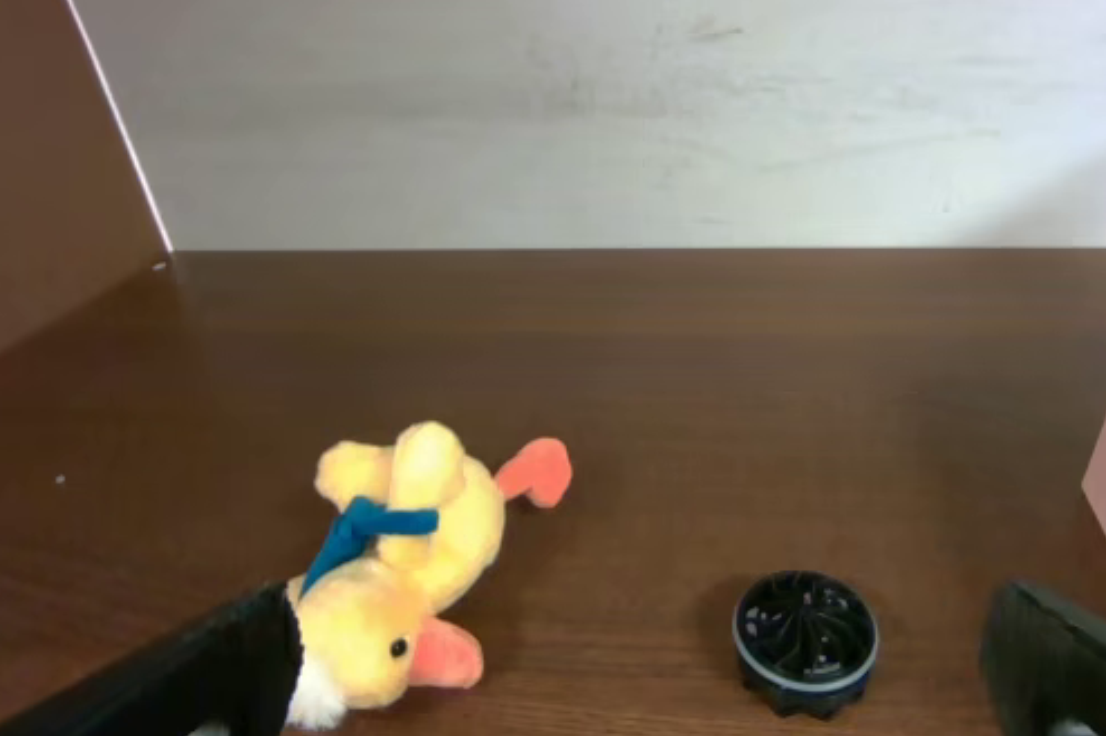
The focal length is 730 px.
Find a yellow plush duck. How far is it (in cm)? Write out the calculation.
Position in the image: (415, 495)
Opposite edges: (388, 704), (453, 434)
Size in pixels = √((453 − 388)² + (704 − 434)²) = 278 px
Real size ≈ 9.9 cm
Depth = focal length × real size ÷ size in pixels = 730 × 9.9 ÷ 278 = 26.0 cm
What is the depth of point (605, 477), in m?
0.38
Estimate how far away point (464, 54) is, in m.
0.57
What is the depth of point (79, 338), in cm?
54.8
